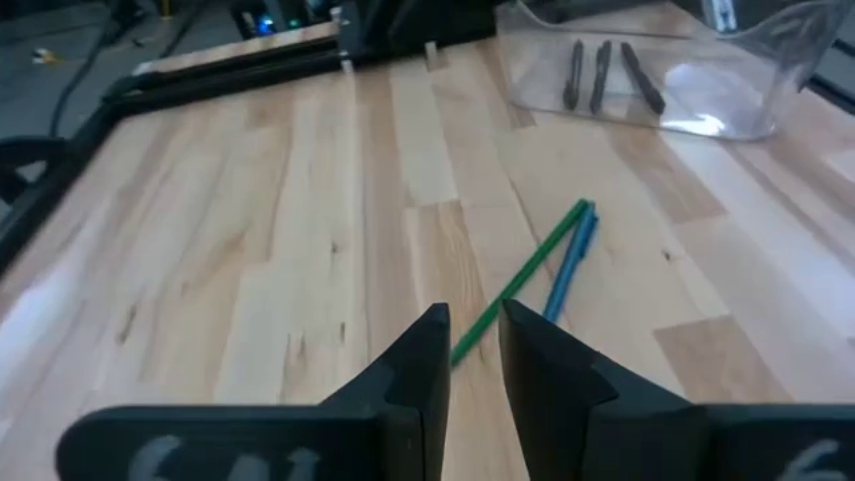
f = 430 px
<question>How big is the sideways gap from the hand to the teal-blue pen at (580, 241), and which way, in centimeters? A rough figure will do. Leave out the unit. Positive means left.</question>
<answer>-9</answer>
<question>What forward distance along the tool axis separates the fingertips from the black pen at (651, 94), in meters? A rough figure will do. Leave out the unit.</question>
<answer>0.28</answer>
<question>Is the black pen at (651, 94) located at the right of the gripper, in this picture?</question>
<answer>yes</answer>
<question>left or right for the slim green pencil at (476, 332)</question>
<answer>right</answer>
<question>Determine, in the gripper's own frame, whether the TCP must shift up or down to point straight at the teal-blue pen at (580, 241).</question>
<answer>down</answer>
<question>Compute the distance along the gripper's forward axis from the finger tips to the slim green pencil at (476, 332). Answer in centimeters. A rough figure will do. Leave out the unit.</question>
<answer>13</answer>
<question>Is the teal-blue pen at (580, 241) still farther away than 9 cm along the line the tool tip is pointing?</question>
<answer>yes</answer>
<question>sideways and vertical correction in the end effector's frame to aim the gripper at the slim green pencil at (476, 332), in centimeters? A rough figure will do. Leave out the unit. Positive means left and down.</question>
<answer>(-2, 8)</answer>
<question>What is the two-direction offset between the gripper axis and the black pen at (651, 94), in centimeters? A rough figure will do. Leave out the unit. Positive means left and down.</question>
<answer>(-17, -5)</answer>
